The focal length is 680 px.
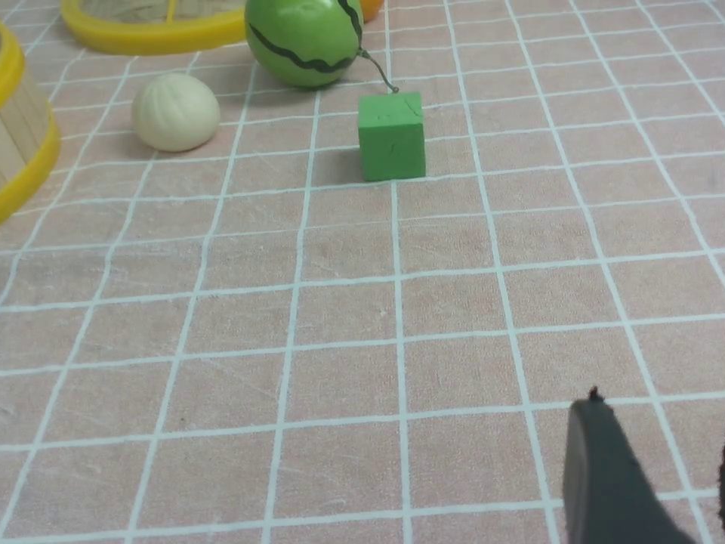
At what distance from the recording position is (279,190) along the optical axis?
383mm

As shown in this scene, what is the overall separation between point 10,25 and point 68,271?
366 mm

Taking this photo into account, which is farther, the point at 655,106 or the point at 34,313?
the point at 655,106

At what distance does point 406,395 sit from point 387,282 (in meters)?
0.066

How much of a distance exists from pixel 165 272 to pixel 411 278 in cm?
12.2

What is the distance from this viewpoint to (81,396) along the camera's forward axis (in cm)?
29.0

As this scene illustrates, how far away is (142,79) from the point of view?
0.502 m

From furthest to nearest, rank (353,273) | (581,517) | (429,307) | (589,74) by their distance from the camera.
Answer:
(589,74)
(353,273)
(429,307)
(581,517)

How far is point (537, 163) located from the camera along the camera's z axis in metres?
0.373

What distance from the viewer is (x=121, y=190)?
0.400m

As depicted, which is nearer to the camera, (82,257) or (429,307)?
(429,307)

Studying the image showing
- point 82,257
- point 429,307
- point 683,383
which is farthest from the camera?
point 82,257

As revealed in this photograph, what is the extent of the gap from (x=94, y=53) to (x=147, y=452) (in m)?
0.388

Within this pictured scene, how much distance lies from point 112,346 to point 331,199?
133 mm

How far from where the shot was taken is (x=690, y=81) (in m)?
0.417

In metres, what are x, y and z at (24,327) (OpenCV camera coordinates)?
(-0.156, 0.026, 0.326)

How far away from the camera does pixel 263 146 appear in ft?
1.373

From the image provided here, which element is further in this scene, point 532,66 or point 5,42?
point 532,66

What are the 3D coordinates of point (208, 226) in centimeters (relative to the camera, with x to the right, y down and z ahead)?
(-8.1, -2.4, 36.7)

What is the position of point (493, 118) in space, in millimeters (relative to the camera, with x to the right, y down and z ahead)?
(79, -93, 413)

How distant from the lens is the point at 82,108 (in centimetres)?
48.0

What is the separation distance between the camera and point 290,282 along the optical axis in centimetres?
32.6

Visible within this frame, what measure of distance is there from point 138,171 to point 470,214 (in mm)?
200
